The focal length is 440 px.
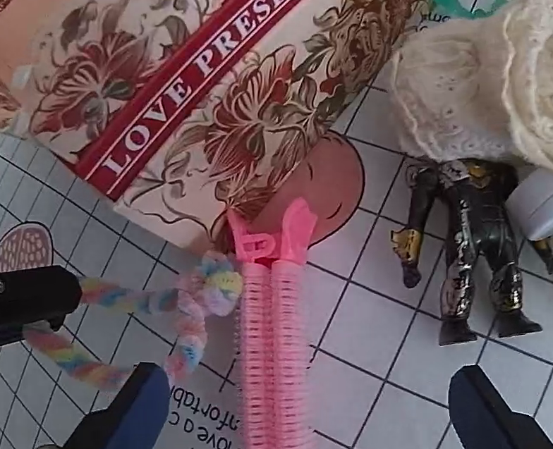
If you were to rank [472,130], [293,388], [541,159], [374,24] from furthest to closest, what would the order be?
[374,24] > [293,388] > [472,130] > [541,159]

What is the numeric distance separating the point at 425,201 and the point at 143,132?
0.097m

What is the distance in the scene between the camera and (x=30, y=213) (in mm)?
251

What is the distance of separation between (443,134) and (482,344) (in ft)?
0.254

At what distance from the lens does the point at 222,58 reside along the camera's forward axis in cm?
12.5

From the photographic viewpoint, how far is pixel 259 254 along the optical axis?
0.165m

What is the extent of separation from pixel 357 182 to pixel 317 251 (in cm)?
3.4

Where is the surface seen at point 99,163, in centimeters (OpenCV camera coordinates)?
(-5.0, -1.8, 11.5)

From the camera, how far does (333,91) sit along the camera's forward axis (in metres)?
0.178

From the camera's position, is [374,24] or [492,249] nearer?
[492,249]

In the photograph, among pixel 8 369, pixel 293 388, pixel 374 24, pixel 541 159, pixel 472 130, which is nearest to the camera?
pixel 541 159

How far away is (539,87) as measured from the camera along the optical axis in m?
0.101

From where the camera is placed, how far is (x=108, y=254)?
215 millimetres

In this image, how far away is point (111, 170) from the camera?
120 mm

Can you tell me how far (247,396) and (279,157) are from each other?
9.5cm

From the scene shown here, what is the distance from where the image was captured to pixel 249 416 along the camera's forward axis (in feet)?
0.471

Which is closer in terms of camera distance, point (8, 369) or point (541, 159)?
point (541, 159)

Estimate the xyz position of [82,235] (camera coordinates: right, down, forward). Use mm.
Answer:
(-109, 5, 227)

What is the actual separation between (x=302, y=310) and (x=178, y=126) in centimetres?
8.6

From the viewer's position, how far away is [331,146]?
191mm

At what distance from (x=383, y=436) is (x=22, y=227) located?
0.245 meters

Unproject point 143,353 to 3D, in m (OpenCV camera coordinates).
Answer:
(-0.062, 0.059, 0.188)

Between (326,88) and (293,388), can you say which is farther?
(326,88)
